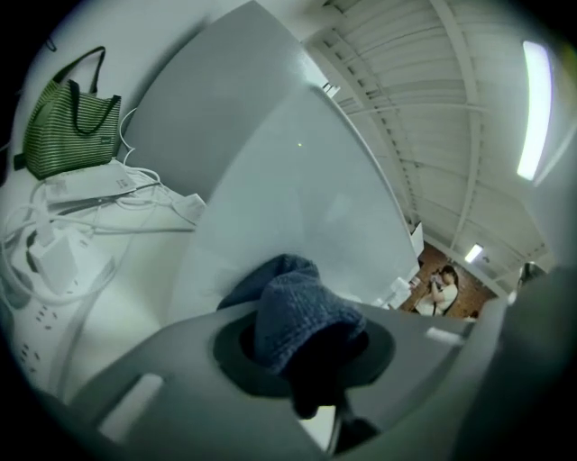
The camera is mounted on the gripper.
**For this image, is the camera closer to the surface at (361, 131) or not, when compared with the surface at (407, 211)? Format: JSON**
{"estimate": true}

**Find the real distance, not the image one, between the surface at (419, 248) and the surface at (393, 185). (in m) No need to be exact. Format: JSON**
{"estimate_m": 2.1}

**Find which of the surface at (193, 221) and the surface at (393, 185) lies farther from the camera. Format: JSON**
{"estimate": "surface at (393, 185)"}

**What's the spatial distance between the surface at (361, 131) and the surface at (385, 167) (m)? No need to be exact. Format: JSON**
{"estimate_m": 1.1}

**does the surface at (385, 167) exceed 1.2 meters in distance from the camera
Format: JSON**
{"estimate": true}

**What's the z-distance of the surface at (419, 248) from the camera (m)? No need to be exact. Format: JSON**
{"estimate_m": 1.8}

**Between the surface at (407, 211) and the surface at (413, 182), what's the distance (m)? No need to be exact. Format: JSON**
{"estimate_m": 1.4}

**Need depth of the surface at (413, 182) from the camera. (in m) No need to be exact. Format: JSON**
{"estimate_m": 2.4}

